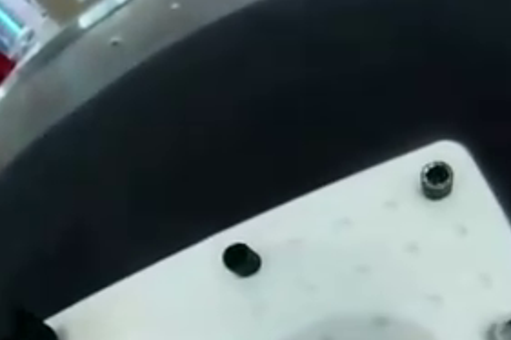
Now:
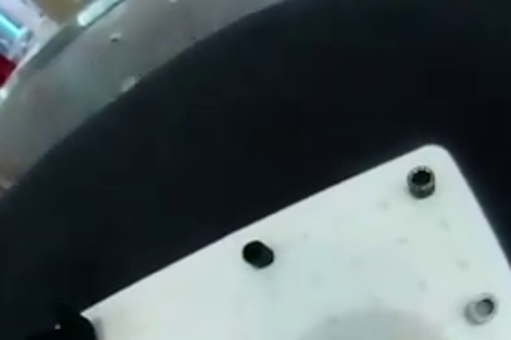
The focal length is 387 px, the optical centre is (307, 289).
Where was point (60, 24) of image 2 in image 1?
[62, 25]
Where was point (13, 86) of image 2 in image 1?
[11, 85]
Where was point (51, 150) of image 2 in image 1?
[33, 143]
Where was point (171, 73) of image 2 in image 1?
[161, 63]
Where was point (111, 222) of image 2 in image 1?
[85, 221]
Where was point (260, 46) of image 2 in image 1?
[258, 35]
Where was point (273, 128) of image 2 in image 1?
[267, 119]
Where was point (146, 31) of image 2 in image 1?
[147, 36]
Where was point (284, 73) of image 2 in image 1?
[282, 62]
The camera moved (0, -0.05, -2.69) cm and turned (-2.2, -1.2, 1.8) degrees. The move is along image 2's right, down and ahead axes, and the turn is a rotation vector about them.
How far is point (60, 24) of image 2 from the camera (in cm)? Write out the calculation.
In image 1: (62, 25)
Lens distortion: too large to triangulate
Estimated depth ≈ 180.0 cm
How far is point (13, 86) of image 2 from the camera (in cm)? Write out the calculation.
In image 1: (11, 85)
Lens distortion: too large to triangulate
Estimated depth ≈ 203.3 cm
